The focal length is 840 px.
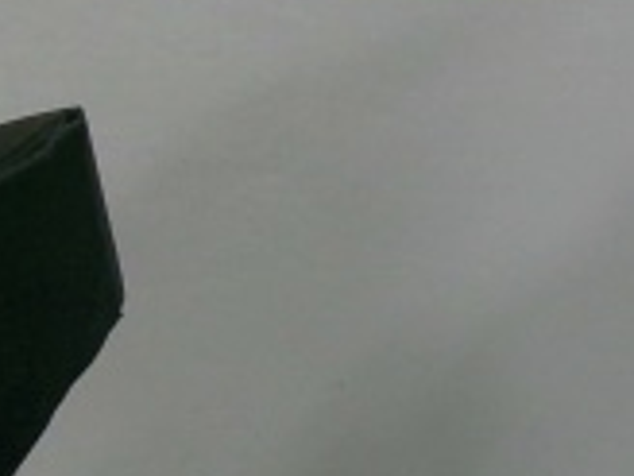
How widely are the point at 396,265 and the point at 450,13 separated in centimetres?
6.4

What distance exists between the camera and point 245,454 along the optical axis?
0.16m

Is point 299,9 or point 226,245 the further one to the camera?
point 299,9

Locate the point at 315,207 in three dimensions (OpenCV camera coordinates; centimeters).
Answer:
(0.0, -0.6, 17.5)

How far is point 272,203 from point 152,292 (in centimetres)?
2.9

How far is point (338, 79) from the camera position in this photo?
188mm

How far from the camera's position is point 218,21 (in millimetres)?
199

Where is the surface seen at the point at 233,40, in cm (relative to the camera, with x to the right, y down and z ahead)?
(-1.8, -4.5, 19.6)

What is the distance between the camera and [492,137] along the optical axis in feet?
0.58

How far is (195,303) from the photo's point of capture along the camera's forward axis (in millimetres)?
170

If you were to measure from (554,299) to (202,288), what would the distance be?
2.70 inches

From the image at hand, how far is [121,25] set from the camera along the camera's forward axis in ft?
0.66

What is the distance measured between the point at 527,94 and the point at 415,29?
3.1 centimetres

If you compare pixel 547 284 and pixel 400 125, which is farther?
pixel 400 125

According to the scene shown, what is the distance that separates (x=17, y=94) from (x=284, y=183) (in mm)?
64

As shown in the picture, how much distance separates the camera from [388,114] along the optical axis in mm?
182

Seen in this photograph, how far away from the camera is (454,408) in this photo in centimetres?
15.3

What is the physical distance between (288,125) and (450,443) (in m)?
0.08

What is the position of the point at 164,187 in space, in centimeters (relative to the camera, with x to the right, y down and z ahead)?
(-3.0, -1.0, 18.2)

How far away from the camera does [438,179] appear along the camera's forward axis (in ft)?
0.57
